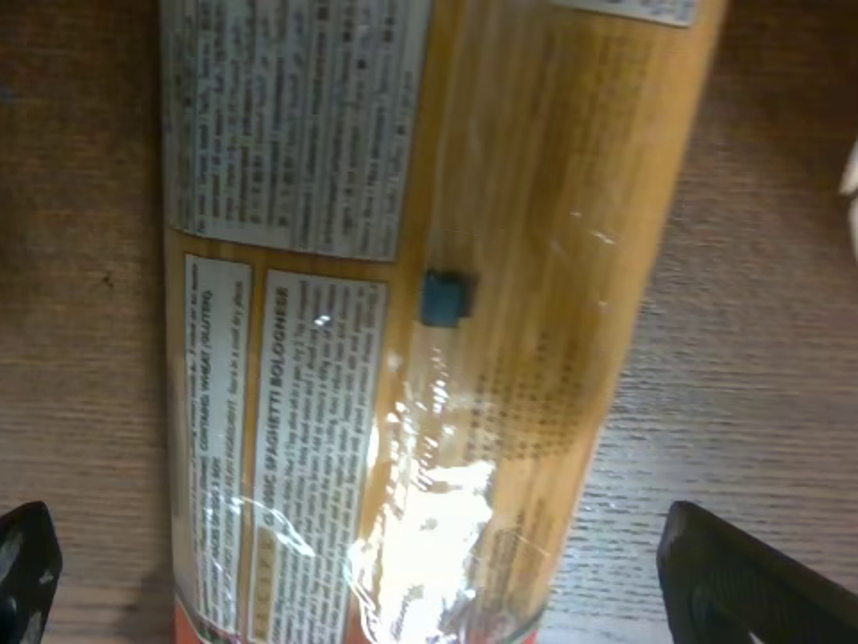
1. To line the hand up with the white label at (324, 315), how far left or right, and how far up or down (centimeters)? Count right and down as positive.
-0.6, -3.4
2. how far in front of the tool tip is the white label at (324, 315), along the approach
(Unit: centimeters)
1.1
